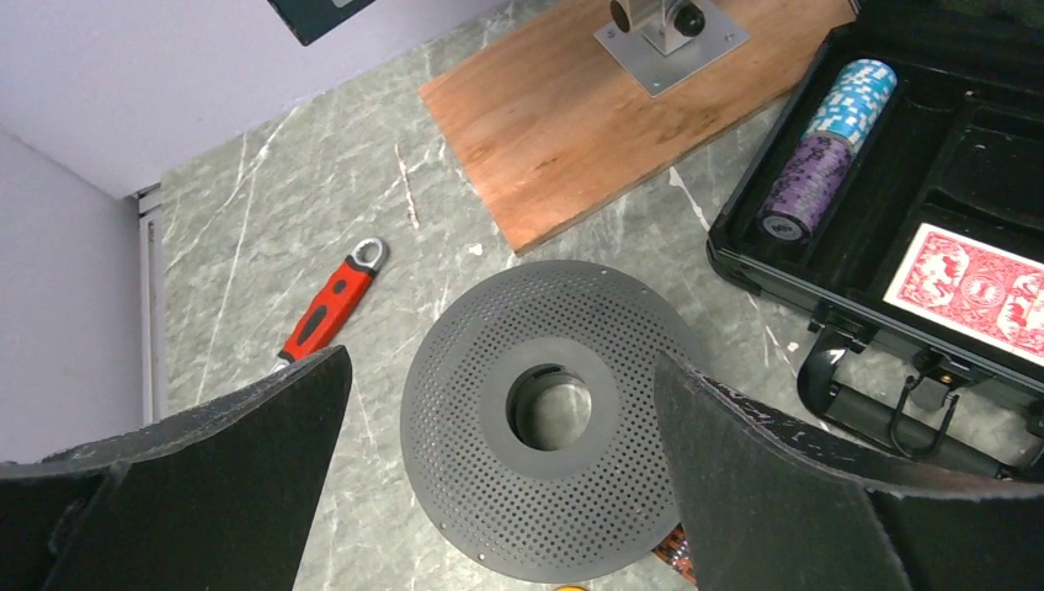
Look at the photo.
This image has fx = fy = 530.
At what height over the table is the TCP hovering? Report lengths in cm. 25.4 cm.
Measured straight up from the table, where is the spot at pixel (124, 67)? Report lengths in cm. 11.4 cm.
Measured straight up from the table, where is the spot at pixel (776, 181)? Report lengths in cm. 3.7 cm.
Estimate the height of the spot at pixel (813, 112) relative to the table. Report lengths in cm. 3.4 cm.
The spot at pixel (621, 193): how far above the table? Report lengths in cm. 0.0 cm.
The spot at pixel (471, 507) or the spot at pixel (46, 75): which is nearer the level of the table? The spot at pixel (471, 507).
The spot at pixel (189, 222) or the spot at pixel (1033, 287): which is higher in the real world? The spot at pixel (1033, 287).
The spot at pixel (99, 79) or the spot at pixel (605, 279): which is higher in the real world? The spot at pixel (99, 79).
